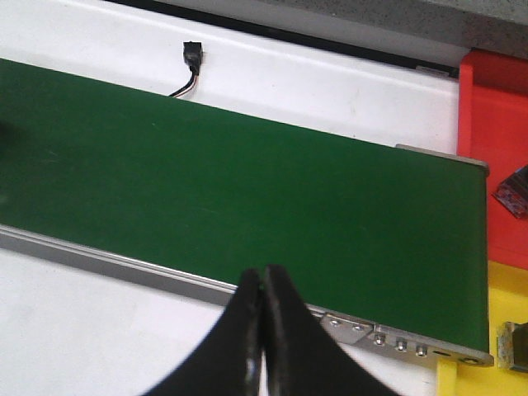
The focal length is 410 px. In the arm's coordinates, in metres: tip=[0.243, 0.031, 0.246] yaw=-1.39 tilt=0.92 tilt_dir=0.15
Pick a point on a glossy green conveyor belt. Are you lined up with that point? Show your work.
Glossy green conveyor belt: at (175, 183)
Going straight down, the gripper lands at: (264, 378)
Gap right in the picture ≈ -0.068 m
Gap up in the picture ≈ 0.140 m
Picture right, in the arm's axes = (cos(yaw), sin(yaw)) = (cos(-1.39), sin(-1.39)) = (0.180, -0.984)
Picture up, in the arm's axes = (-sin(yaw), cos(yaw)) = (0.984, 0.180)
Move = gap right · picture right + gap up · picture up = -0.068 · (0.180, -0.984) + 0.140 · (0.984, 0.180) = (0.126, 0.092) m
Target = tip + move = (0.243, 0.031) + (0.126, 0.092) = (0.369, 0.123) m
Distance to move = √(0.126² + 0.092²) = 0.156 m
Lined up (within 0.02 m)? 0.156 ≥ 0.02, so no
